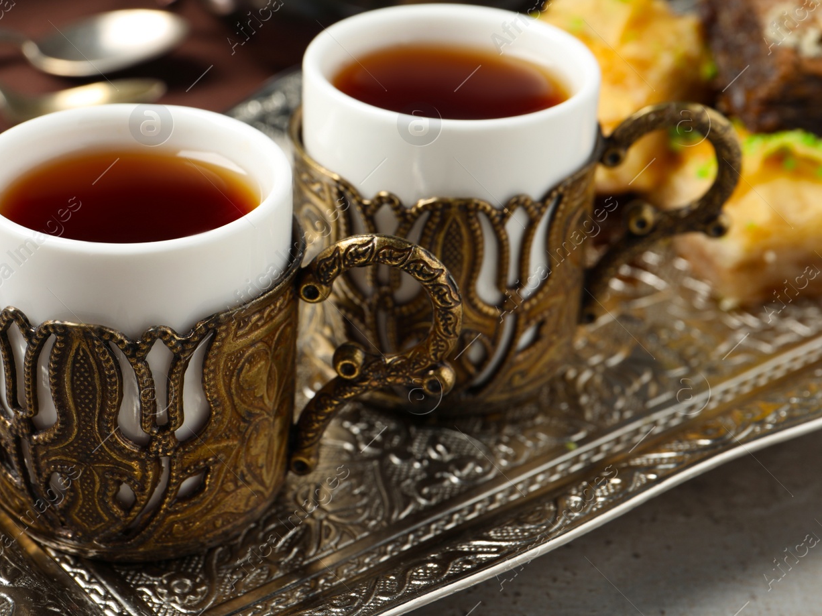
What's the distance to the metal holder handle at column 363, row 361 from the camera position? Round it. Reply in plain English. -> From where the picture was taken, the metal holder handle at column 363, row 361 is about 32 centimetres away.
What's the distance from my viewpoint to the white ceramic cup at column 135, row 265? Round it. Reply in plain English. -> The picture puts the white ceramic cup at column 135, row 265 at a depth of 29 centimetres.
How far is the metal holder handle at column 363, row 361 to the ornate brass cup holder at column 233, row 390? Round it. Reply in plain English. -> The distance of the metal holder handle at column 363, row 361 from the ornate brass cup holder at column 233, row 390 is about 3 centimetres.
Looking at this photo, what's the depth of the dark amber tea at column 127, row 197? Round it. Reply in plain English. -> The picture puts the dark amber tea at column 127, row 197 at a depth of 32 centimetres.
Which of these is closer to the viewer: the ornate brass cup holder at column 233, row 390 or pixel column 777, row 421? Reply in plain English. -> In the depth comparison of the ornate brass cup holder at column 233, row 390 and pixel column 777, row 421, the closer one is the ornate brass cup holder at column 233, row 390.
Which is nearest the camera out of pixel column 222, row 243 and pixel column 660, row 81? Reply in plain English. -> Checking pixel column 222, row 243 against pixel column 660, row 81, the one with less depth is pixel column 222, row 243.
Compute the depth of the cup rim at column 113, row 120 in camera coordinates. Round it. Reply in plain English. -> The cup rim at column 113, row 120 appears at a camera distance of 33 centimetres.
